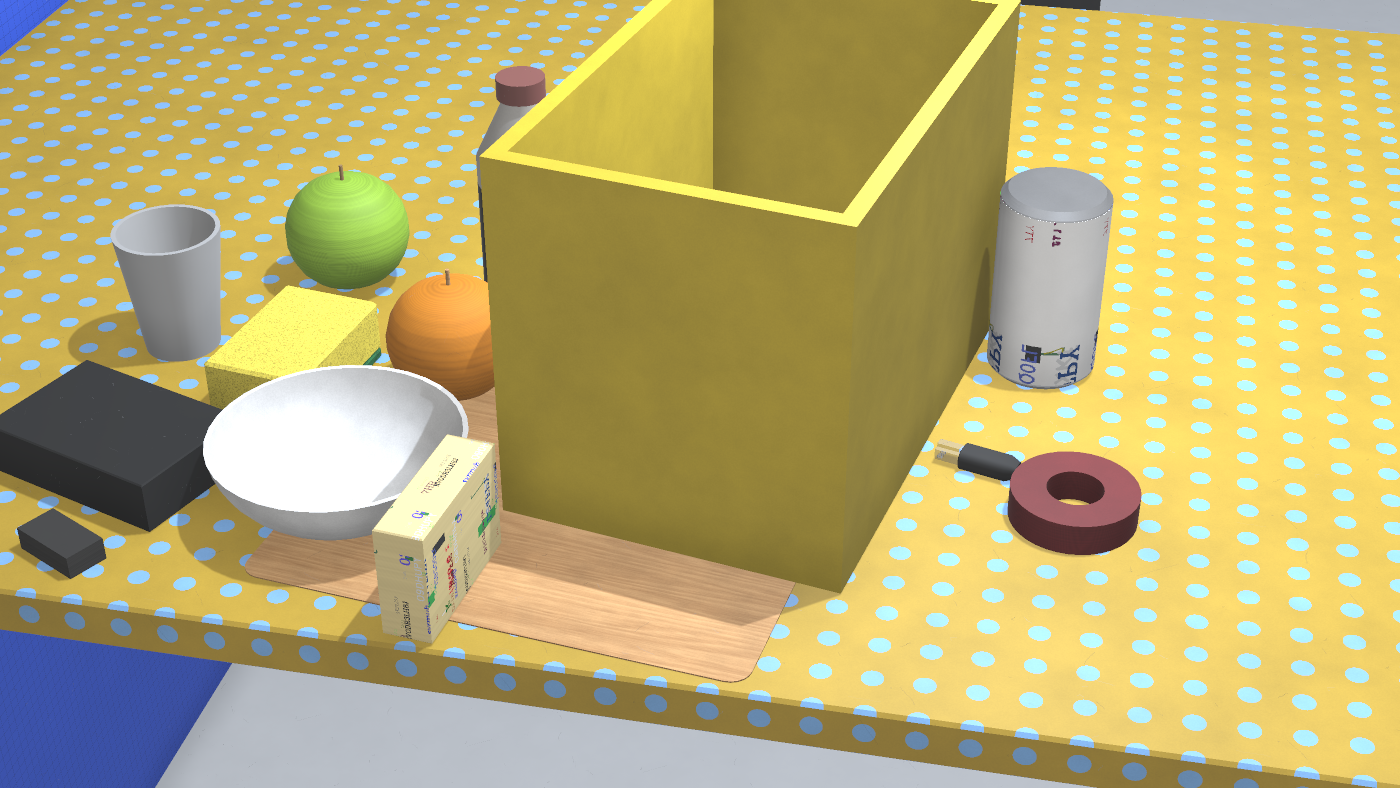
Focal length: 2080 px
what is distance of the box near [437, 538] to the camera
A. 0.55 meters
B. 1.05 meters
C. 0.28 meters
B
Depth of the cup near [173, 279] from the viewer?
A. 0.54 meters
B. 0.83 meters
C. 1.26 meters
C
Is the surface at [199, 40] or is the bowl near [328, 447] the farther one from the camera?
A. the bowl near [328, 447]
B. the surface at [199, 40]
B
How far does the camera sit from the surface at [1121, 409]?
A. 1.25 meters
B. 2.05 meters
A
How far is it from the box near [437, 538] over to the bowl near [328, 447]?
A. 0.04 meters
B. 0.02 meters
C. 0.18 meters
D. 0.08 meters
C
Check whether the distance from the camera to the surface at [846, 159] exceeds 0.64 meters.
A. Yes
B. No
A
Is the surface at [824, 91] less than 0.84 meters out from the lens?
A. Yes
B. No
B
